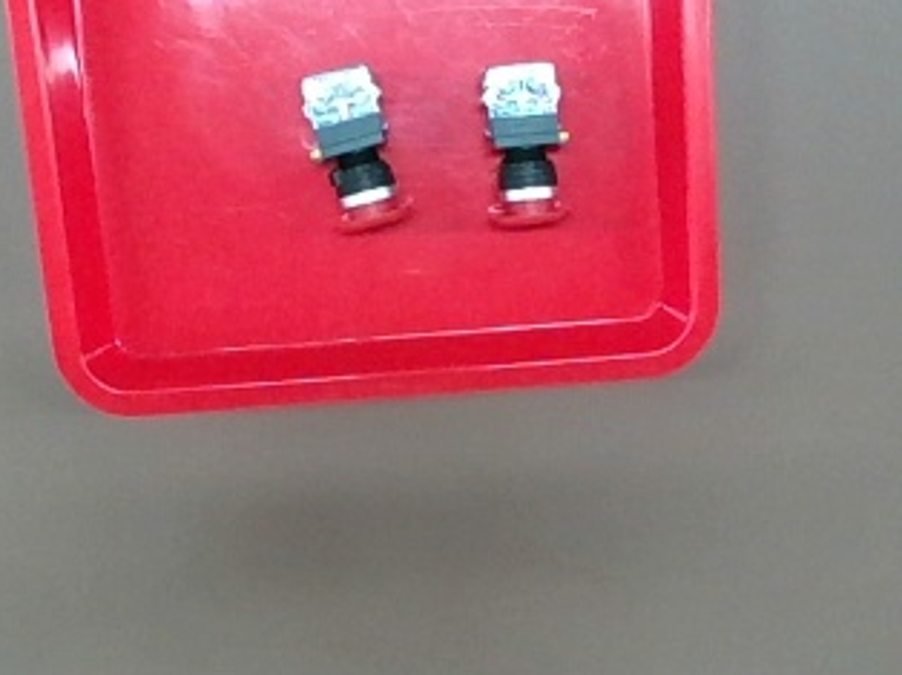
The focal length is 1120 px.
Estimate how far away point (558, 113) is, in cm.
56.2
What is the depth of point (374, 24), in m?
0.552
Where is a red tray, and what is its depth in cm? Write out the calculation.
Pixel: (214, 320)
Edge pixels: (25, 146), (713, 97)
Size in pixels = sqrt((713 - 25)^2 + (146 - 97)^2) = 690 px
True size ≈ 33.1 cm
Distance = focal length * true size / size in pixels = 1120 * 33.1 / 690 = 53.7 cm
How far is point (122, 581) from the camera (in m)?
0.599
